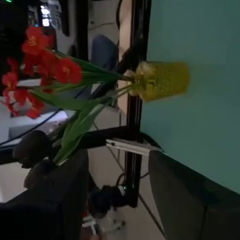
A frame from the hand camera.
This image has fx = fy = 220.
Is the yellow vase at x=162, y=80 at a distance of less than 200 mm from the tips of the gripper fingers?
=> No
